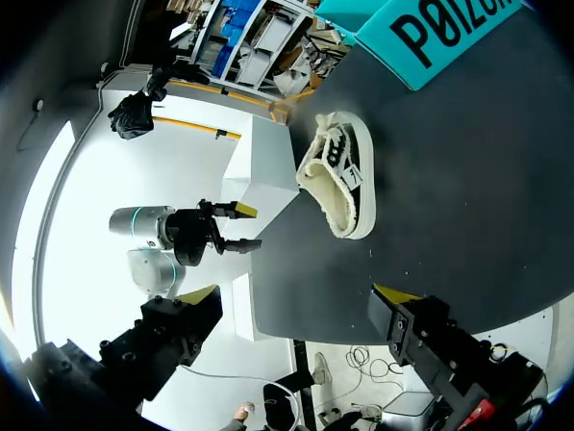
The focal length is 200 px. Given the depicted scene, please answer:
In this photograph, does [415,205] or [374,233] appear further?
[374,233]

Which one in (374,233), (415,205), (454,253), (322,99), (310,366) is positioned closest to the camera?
(454,253)

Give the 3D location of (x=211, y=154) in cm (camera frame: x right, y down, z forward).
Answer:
(-73.6, -58.7, 180.6)

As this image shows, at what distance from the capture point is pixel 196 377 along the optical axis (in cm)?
113.1

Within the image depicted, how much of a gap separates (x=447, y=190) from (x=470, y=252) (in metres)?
0.09

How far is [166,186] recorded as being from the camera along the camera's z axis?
1538 millimetres

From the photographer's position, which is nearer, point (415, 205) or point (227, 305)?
point (415, 205)

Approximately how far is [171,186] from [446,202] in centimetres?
183.5

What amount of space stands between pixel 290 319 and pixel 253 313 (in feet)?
2.52

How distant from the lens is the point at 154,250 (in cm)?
39.5

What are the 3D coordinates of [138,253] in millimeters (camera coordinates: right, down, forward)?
(-343, 85, 372)

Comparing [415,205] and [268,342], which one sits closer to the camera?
[415,205]

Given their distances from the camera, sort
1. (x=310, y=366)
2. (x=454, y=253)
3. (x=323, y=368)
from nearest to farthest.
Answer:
(x=454, y=253) → (x=323, y=368) → (x=310, y=366)

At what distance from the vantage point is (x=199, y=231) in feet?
1.17

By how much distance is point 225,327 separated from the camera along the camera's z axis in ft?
4.66

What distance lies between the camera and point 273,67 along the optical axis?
2141 millimetres

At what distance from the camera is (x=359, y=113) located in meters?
0.38

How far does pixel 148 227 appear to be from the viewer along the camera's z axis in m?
0.34

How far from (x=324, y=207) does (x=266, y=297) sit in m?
0.43

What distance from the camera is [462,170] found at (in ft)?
0.61

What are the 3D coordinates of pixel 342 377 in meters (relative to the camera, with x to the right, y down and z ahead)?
(0.405, 1.234, 1.137)

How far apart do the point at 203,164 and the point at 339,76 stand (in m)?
1.60

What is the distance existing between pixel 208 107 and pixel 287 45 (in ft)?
4.29
